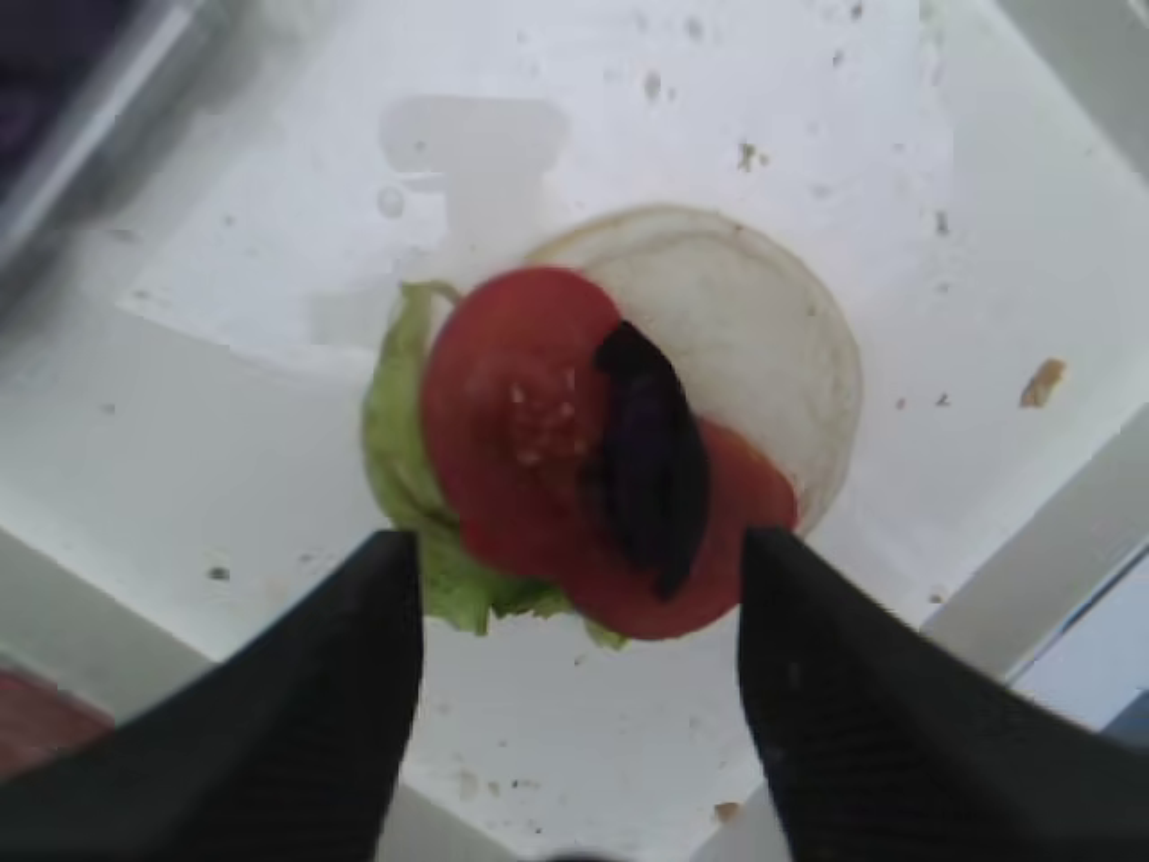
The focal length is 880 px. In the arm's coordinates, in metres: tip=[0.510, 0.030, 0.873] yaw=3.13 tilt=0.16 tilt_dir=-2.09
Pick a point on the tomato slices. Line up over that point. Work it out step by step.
Tomato slices: at (512, 422)
Spot straight below the gripper: (556, 459)
Gap right in the picture ≈ -0.009 m
Gap up in the picture ≈ 0.008 m
Picture right, in the arm's axes = (cos(yaw), sin(yaw)) = (cos(3.13), sin(3.13)) = (-1.000, 0.012)
Picture up, in the arm's axes = (-sin(yaw), cos(yaw)) = (-0.012, -1.000)
Move = gap right × picture right + gap up × picture up = -0.009 × (-1.000, 0.012) + 0.008 × (-0.012, -1.000) = (0.009, -0.008) m
Goal = tip + move = (0.510, 0.030) + (0.009, -0.008) = (0.519, 0.022) m
Length of the move = √(0.009² + (-0.008)²) = 0.012 m
Lined up to begin with (within 0.02 m)? 0.012 < 0.02, so yes
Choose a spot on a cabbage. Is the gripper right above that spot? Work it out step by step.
Cabbage: at (647, 458)
Spot straight below the gripper: (556, 459)
Gap right in the picture ≈ 0.017 m
Gap up in the picture ≈ 0.002 m
Picture right, in the arm's axes = (cos(yaw), sin(yaw)) = (cos(3.13), sin(3.13)) = (-1.000, 0.012)
Picture up, in the arm's axes = (-sin(yaw), cos(yaw)) = (-0.012, -1.000)
Move = gap right × picture right + gap up × picture up = 0.017 × (-1.000, 0.012) + 0.002 × (-0.012, -1.000) = (-0.017, -0.002) m
Goal = tip + move = (0.510, 0.030) + (-0.017, -0.002) = (0.493, 0.028) m
Length of the move = √((-0.017)² + (-0.002)²) = 0.017 m
Lined up (within 0.02 m)? 0.017 < 0.02, so yes
